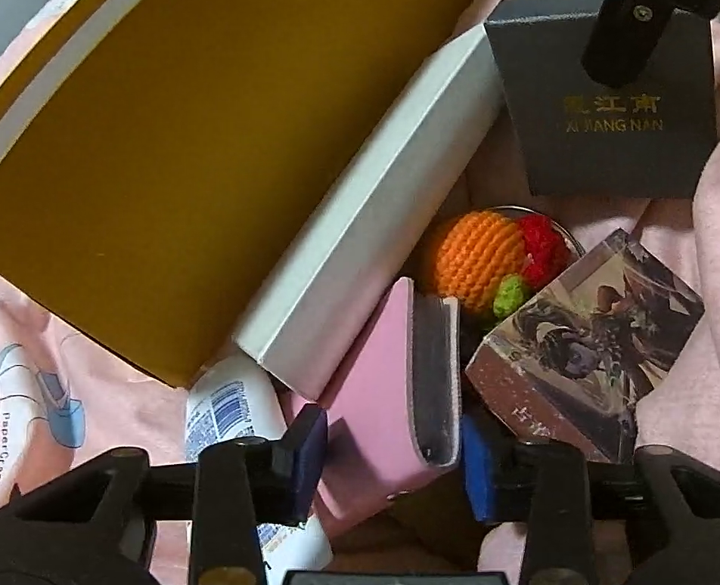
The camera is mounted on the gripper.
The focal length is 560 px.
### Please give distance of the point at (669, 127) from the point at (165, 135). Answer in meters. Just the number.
0.174

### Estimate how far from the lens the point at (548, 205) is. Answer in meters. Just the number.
0.218

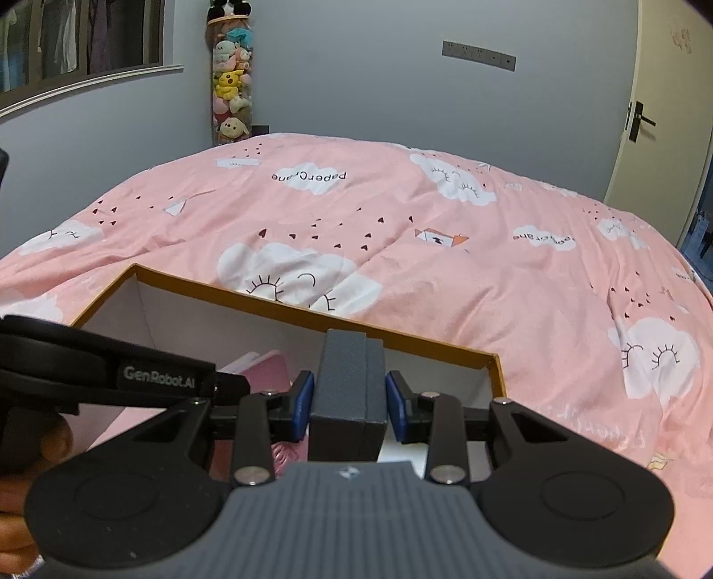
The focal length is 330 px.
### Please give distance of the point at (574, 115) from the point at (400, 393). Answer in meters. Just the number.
2.139

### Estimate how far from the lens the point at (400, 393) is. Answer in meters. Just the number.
0.112

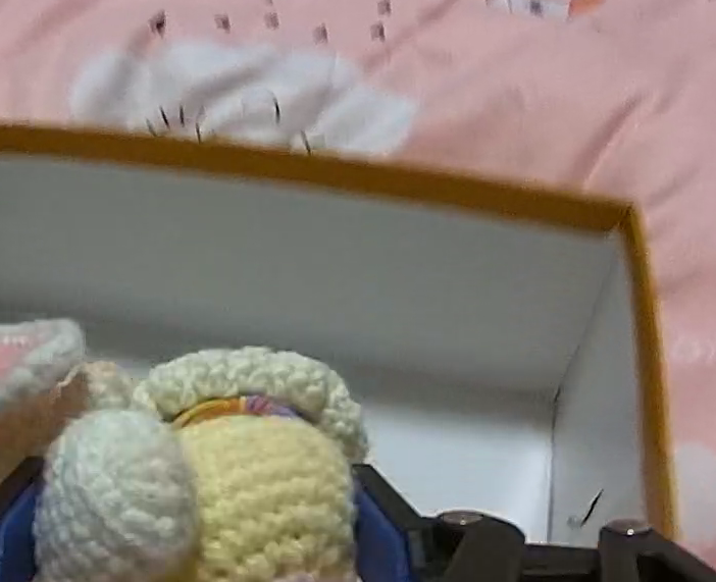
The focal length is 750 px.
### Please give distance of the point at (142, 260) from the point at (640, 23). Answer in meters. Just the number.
0.441

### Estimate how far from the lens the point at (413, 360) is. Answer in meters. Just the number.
0.328

